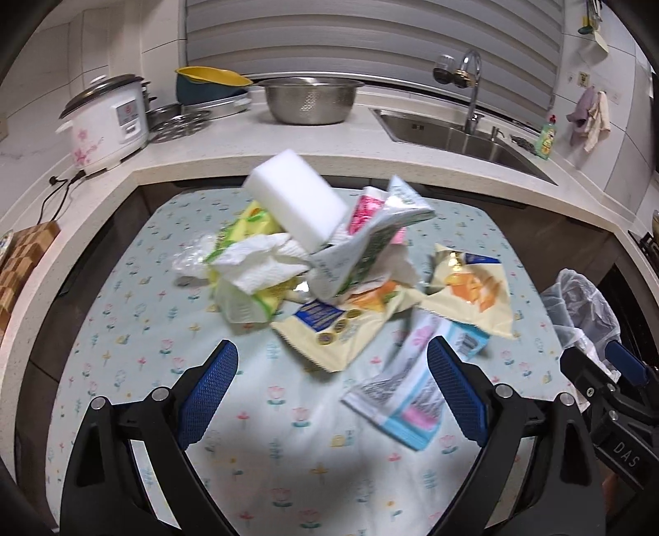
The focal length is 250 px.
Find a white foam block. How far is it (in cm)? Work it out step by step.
Position in the image: (299, 198)
Edges: (262, 163), (333, 234)
Span in the image = √((333 - 262)² + (234 - 163)²) = 100 px
True span ≈ 10.0 cm
Distance from the camera = focal length × true span / span in the image = 250 × 10.0 / 100 = 25.0 cm
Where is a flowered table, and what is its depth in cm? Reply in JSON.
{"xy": [136, 363], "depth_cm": 20.7}
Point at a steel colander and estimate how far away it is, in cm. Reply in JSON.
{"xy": [309, 101], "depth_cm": 49.5}
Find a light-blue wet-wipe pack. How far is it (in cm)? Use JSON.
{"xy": [408, 396], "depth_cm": 17.1}
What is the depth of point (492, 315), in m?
0.21
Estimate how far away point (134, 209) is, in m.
0.43
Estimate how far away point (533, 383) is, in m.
0.20
